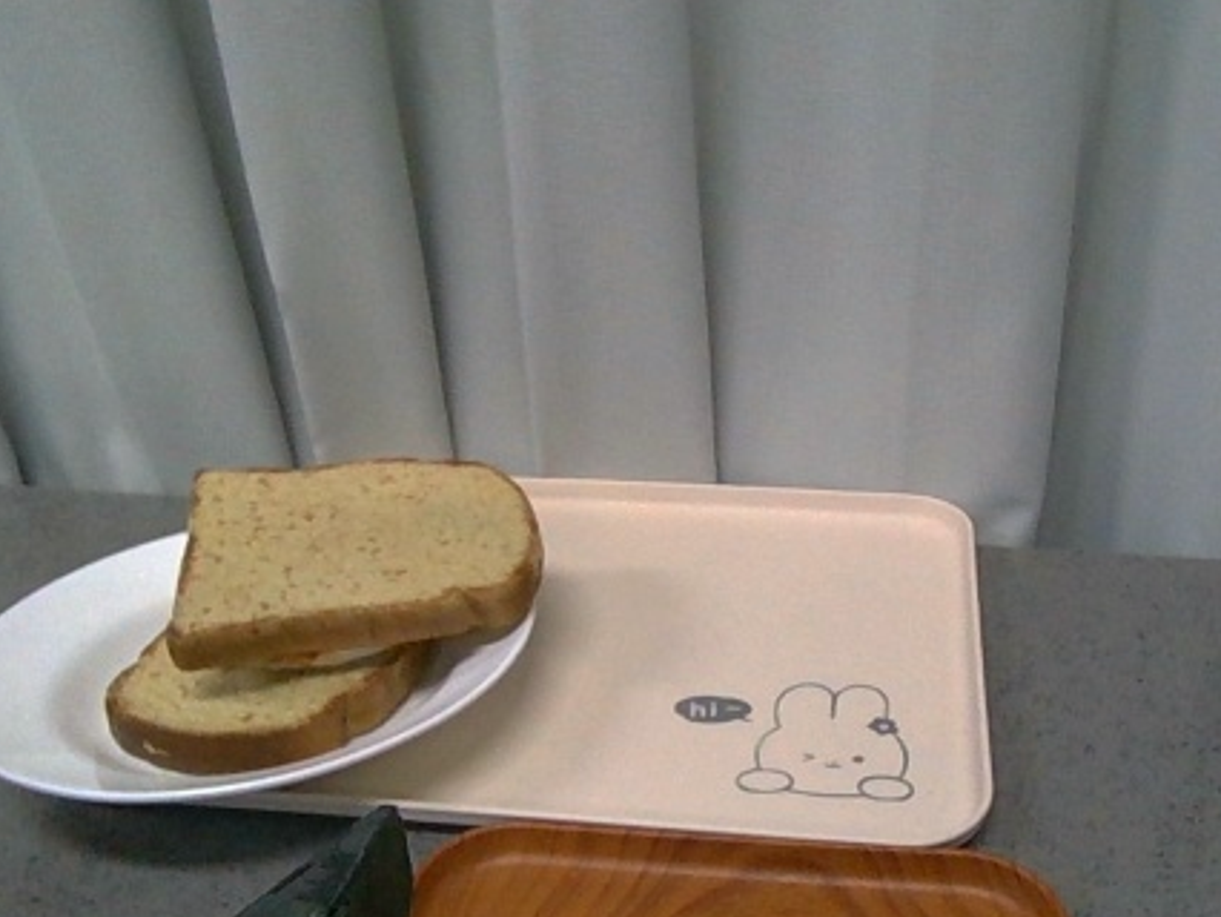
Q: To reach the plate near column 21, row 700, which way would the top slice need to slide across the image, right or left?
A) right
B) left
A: B)
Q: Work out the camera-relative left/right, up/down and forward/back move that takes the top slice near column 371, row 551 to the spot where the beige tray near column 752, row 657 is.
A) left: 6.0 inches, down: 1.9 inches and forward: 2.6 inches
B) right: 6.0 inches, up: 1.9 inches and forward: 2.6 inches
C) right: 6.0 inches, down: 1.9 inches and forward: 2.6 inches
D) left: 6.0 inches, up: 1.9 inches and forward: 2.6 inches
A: C)
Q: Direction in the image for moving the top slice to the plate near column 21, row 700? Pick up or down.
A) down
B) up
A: A)
